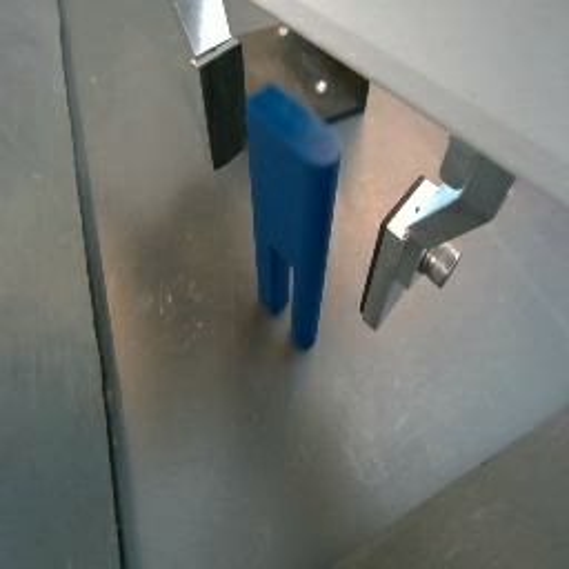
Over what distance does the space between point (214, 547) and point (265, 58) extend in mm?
289

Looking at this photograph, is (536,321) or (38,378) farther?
(536,321)

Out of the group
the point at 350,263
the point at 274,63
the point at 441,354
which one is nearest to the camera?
the point at 441,354

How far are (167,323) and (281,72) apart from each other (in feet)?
0.648

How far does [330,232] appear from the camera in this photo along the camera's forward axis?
0.138 meters

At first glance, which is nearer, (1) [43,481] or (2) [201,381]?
(1) [43,481]

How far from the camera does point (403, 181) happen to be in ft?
0.830

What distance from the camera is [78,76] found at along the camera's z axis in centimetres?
31.3

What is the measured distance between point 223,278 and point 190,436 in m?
0.074

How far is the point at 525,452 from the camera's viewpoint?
0.157 meters

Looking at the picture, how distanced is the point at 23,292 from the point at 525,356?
26.8 cm

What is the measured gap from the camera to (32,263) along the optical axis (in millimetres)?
182

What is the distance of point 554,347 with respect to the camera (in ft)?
0.640

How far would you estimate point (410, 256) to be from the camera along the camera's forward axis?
109 mm

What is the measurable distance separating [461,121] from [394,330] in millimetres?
142

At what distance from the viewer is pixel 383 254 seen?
115 millimetres

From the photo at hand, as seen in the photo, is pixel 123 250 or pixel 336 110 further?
pixel 336 110

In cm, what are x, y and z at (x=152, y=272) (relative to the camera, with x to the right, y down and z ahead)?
(-7.9, -0.6, 21.8)

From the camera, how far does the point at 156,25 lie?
0.353 meters

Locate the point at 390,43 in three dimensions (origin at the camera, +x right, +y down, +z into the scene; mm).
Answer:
(24, -39, 74)

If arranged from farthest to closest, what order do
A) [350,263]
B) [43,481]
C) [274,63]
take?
[274,63] > [350,263] > [43,481]

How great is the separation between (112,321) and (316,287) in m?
0.124

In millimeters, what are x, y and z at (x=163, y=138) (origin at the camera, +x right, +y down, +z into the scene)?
(-91, -87, 275)
